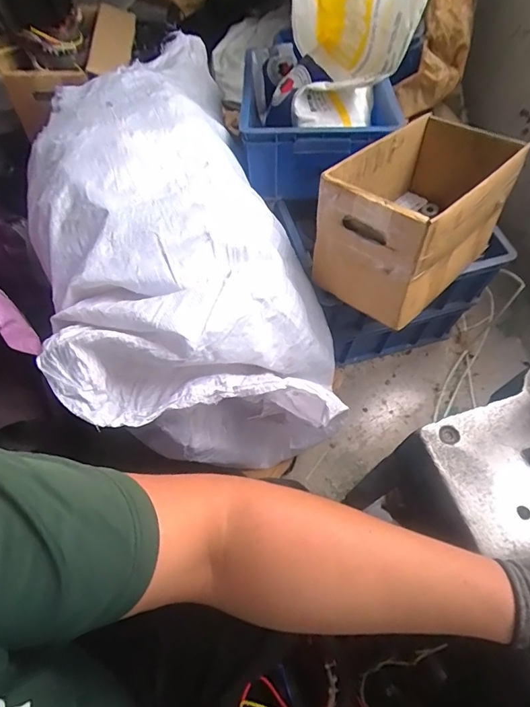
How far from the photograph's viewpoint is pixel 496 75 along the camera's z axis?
1.121 metres

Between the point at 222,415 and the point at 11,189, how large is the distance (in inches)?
34.99

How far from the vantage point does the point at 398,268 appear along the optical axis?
0.621m

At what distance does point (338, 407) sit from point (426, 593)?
293 millimetres

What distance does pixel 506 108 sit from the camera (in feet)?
3.677

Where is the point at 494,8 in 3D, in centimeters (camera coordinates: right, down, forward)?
(57.5, -86.7, 107.9)

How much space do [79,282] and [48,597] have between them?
0.440 metres

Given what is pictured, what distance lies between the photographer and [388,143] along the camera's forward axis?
715 millimetres

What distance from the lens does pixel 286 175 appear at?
837 mm

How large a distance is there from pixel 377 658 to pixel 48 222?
815 mm

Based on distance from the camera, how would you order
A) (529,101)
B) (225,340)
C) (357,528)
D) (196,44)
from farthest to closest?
(529,101)
(196,44)
(225,340)
(357,528)

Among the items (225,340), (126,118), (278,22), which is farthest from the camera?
(278,22)

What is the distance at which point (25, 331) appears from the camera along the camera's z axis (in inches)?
22.05

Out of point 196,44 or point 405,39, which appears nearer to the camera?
point 405,39

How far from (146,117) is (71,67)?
40.5cm

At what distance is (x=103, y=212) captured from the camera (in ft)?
1.991

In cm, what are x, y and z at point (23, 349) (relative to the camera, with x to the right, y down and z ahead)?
(-32.0, -0.5, 56.9)

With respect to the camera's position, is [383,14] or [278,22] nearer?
[383,14]

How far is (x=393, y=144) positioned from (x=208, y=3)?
1.283 metres

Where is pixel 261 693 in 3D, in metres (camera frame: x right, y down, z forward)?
(-0.005, 0.475, 0.597)

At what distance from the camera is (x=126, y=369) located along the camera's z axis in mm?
569

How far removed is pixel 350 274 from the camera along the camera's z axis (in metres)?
0.694
